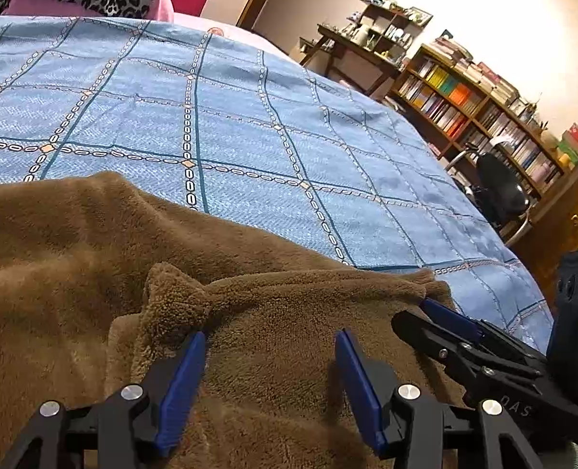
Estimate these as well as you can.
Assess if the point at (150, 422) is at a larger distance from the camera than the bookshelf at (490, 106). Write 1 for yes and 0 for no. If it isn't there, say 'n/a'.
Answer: 0
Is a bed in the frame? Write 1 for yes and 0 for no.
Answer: 1
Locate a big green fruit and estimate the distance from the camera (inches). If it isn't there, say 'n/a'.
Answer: n/a
